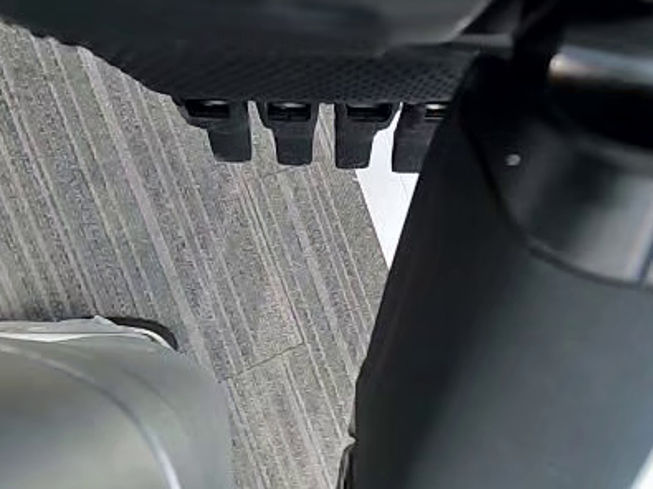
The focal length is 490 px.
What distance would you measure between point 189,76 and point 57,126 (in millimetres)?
514

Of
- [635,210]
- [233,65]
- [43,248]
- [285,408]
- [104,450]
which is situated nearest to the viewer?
[635,210]

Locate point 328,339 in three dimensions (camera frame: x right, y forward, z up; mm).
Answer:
(2, 613, -118)

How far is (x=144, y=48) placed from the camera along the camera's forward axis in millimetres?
63

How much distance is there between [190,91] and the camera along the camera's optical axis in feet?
0.285

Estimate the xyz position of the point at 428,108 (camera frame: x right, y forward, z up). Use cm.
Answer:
(2.2, 10.8, 3.0)

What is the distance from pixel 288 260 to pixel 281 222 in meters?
0.047

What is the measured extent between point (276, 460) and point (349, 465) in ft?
1.828

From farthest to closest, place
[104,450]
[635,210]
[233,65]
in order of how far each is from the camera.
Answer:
[104,450], [233,65], [635,210]

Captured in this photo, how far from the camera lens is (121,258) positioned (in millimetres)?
527

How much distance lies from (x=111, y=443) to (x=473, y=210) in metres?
0.109

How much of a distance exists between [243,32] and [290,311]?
556 mm

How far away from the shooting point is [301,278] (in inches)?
23.86

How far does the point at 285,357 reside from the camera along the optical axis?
1.933 feet

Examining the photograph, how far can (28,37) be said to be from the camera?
0.511 metres

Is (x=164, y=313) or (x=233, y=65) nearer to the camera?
(x=233, y=65)

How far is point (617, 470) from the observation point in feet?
0.160

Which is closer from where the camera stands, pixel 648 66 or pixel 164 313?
pixel 648 66

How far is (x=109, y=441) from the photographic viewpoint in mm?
115

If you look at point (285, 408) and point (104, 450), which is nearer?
point (104, 450)

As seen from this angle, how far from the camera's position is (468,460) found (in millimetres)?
49

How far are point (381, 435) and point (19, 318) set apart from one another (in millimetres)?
535

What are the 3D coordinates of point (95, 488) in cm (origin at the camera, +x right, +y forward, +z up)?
(-4.9, 10.3, -5.1)
